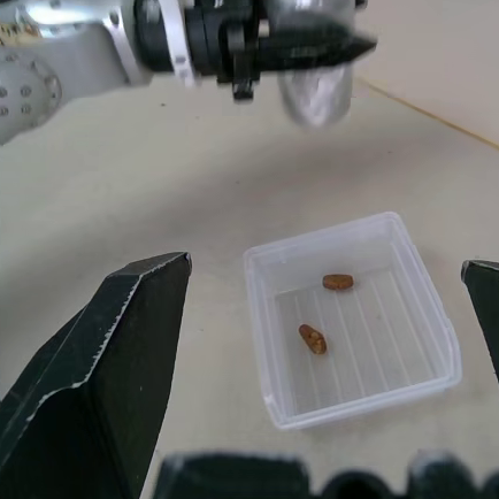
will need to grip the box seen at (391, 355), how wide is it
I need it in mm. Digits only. 105
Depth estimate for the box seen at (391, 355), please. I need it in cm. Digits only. 26.7
